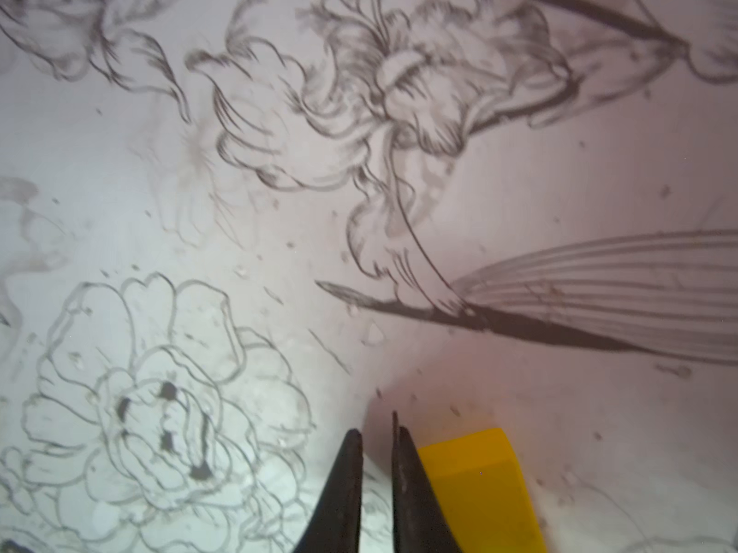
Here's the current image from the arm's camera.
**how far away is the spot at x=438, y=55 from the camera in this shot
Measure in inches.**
approx. 3.6 in

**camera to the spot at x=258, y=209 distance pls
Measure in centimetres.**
approx. 10.3 cm

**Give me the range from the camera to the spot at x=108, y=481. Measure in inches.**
approx. 4.6 in

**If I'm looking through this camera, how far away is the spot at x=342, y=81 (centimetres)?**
approx. 9.7 cm

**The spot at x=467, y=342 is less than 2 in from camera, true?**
no

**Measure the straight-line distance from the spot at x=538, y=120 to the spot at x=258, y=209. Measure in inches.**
approx. 3.5 in

